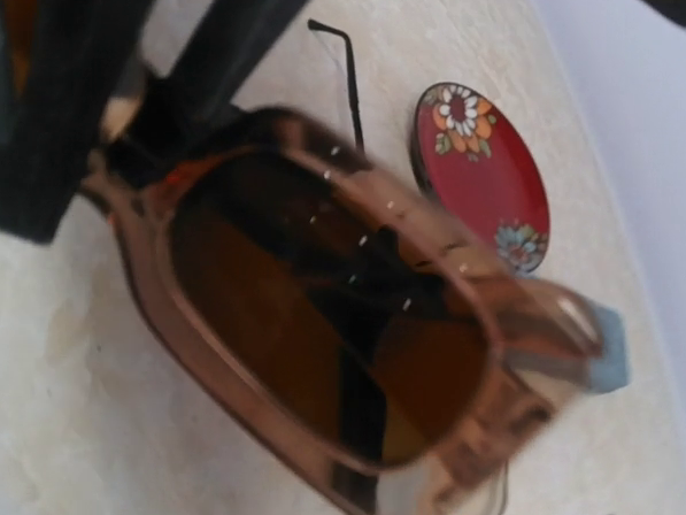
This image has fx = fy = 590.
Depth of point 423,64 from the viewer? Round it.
~47 cm
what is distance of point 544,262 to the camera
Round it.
~49 cm
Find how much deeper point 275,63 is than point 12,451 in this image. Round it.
~16 cm
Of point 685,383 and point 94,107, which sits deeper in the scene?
point 685,383
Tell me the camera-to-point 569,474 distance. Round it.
~42 cm
